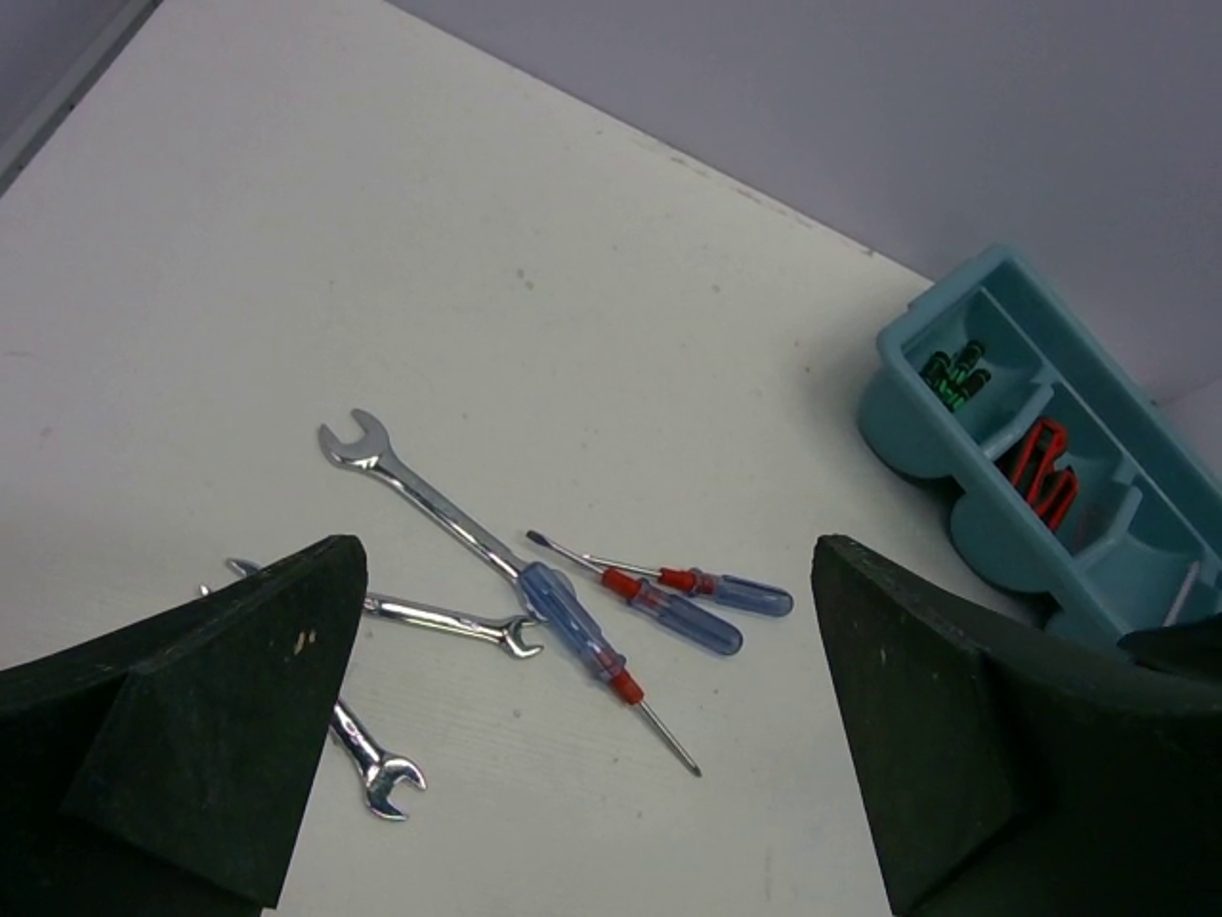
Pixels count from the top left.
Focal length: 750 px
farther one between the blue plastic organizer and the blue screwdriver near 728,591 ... blue plastic organizer
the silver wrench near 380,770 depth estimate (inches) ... 15
